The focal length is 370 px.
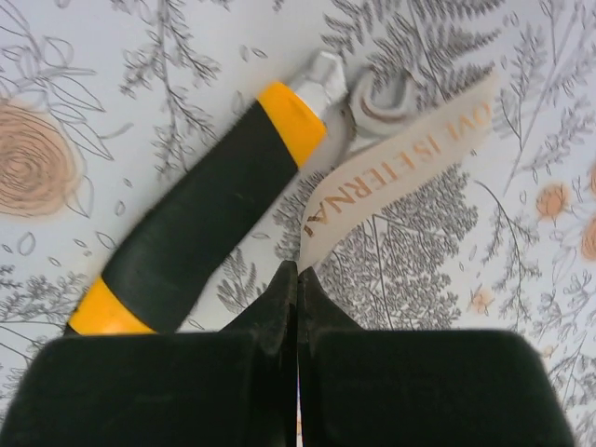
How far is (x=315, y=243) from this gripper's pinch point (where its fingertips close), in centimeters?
1.4

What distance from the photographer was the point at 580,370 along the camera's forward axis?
0.883 ft

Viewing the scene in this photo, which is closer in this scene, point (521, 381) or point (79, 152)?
point (521, 381)

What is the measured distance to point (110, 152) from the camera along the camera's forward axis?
135mm

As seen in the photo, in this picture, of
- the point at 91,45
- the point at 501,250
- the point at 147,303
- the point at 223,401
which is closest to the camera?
the point at 223,401

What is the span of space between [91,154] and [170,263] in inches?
1.95

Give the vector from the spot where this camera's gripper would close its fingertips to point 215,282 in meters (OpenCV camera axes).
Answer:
(-0.037, 0.008, 0.016)

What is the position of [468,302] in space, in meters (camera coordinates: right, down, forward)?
(0.102, 0.046, 0.212)

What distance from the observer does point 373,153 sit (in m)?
0.16

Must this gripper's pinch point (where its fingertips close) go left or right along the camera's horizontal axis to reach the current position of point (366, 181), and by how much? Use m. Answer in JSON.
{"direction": "right", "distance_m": 0.031}

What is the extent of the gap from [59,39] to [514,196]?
0.697 ft

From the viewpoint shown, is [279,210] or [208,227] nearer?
[208,227]

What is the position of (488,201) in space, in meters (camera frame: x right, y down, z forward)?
(0.101, -0.012, 0.189)

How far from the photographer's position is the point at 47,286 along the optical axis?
14.7 cm

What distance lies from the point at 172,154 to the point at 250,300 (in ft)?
0.25

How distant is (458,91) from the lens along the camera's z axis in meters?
0.16

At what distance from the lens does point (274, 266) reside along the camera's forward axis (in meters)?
0.17

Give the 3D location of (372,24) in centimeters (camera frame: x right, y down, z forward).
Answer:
(3.1, -7.8, 14.2)

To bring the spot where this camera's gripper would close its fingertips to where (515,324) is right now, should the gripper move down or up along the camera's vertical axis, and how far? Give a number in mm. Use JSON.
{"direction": "down", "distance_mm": 45}

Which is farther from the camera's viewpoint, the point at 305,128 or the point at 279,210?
the point at 279,210

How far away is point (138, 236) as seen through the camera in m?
0.13

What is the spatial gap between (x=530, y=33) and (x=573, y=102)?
4.6 centimetres

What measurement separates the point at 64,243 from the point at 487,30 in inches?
7.70

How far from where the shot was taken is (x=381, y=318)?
0.20 meters

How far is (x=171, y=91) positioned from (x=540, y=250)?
0.704 feet

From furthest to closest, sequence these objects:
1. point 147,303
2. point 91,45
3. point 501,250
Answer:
point 501,250, point 147,303, point 91,45

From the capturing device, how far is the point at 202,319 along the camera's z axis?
0.17 m
